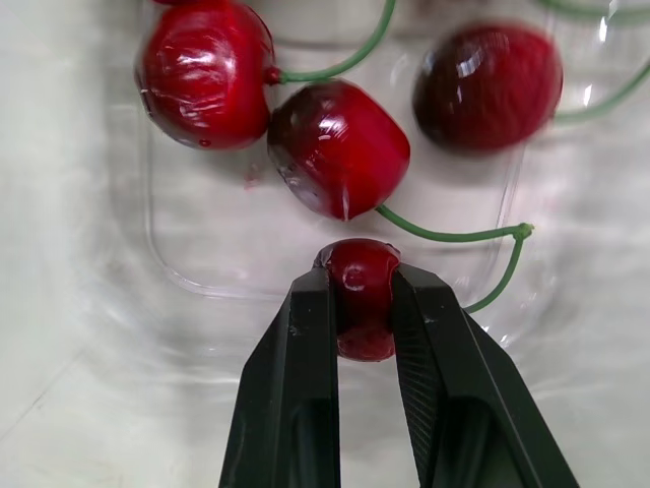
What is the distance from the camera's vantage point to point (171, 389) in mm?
125

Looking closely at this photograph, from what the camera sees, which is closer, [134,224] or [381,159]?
[381,159]

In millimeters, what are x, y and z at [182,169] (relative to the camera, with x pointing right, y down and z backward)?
(-39, -21, -109)

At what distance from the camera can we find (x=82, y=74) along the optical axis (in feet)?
0.321

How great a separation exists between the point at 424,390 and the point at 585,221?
0.285 ft

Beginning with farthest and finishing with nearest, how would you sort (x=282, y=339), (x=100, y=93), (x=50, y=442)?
(x=50, y=442)
(x=100, y=93)
(x=282, y=339)

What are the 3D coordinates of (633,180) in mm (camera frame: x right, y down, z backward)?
(91, -19, -116)

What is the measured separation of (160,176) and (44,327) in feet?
0.195

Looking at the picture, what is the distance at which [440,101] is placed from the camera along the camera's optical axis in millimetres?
90

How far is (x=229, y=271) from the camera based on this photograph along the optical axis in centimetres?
11.8

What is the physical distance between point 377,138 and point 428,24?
0.040 metres

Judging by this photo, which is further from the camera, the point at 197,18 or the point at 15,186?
the point at 15,186

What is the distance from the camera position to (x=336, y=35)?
0.100 meters

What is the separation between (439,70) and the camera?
3.47 inches

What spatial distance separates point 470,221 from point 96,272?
0.111m

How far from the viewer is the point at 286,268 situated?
0.119 m

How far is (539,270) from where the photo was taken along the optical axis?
0.402 ft

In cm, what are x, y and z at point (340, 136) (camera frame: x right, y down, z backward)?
(0.3, -2.2, -8.3)

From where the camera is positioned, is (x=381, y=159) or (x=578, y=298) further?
(x=578, y=298)

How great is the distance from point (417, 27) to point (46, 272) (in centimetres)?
12.2

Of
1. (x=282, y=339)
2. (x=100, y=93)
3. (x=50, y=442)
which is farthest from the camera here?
(x=50, y=442)

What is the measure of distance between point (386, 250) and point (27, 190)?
3.81 inches

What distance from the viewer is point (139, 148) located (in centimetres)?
10.6
